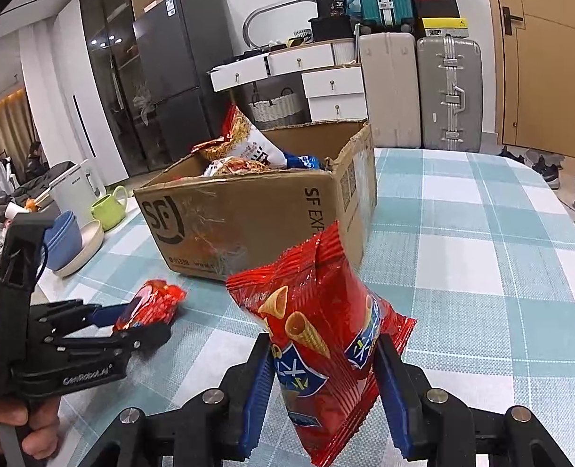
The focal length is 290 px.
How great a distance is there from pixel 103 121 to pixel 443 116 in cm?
358.8

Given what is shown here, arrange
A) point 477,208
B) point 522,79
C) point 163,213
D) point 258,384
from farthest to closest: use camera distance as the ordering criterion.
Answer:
point 522,79 > point 477,208 > point 163,213 > point 258,384

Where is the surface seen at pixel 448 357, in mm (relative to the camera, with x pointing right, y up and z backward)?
(113, -86, -167)

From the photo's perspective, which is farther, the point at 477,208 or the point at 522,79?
the point at 522,79

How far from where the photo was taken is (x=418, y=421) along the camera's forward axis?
0.058 m

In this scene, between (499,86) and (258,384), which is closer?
(258,384)

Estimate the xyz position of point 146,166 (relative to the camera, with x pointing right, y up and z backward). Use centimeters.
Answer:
(-170.3, 84.0, -312.1)

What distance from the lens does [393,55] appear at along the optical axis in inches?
56.85

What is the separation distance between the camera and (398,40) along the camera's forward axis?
136.8 cm

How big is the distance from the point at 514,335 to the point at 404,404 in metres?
0.173

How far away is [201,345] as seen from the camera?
235 millimetres

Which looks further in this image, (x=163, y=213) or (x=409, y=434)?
(x=163, y=213)

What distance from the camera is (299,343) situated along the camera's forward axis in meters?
0.097

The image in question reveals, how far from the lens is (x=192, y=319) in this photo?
0.872ft

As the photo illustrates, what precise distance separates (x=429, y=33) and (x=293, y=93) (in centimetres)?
115.4

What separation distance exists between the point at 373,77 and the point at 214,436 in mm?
1936

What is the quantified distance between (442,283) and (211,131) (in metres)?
2.393

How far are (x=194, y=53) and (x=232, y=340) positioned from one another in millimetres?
2409

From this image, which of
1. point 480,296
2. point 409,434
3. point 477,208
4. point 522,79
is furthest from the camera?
point 522,79

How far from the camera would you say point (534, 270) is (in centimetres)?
20.3

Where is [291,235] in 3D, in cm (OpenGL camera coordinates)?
(0.3, -0.2, -21.1)

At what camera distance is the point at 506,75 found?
1.440 meters

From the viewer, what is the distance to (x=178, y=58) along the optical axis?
1946 mm
